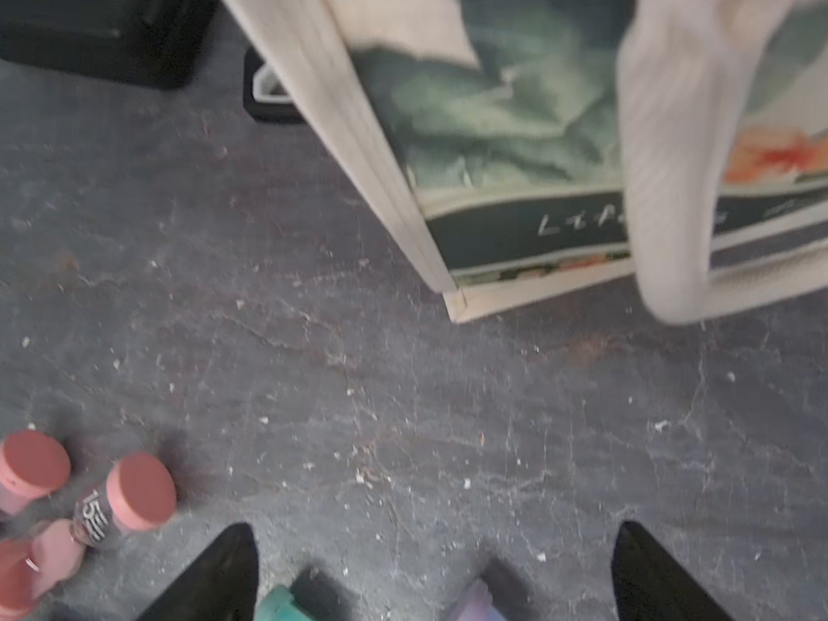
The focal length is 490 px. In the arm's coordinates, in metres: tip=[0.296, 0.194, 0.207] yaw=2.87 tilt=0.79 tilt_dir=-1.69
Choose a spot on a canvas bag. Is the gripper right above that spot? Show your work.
Canvas bag: pixel (364, 9)
Going straight down, the gripper lands at: (491, 496)
Gap right in the image ≈ -0.008 m
Gap up in the image ≈ 0.089 m
Image right, in the arm's axes = (cos(yaw), sin(yaw)) = (cos(2.87), sin(2.87)) = (-0.963, 0.268)
Image up, in the arm's axes = (-sin(yaw), cos(yaw)) = (-0.268, -0.963)
Move = gap right × image right + gap up × image up = -0.008 × (-0.963, 0.268) + 0.089 × (-0.268, -0.963) = (-0.016, -0.088) m
Goal = tip + move = (0.296, 0.194) + (-0.016, -0.088) = (0.280, 0.106) m
Distance to move = √((-0.016)² + (-0.088)²) = 0.089 m
Lined up (within 0.02 m)? 0.089 ≥ 0.02, so no
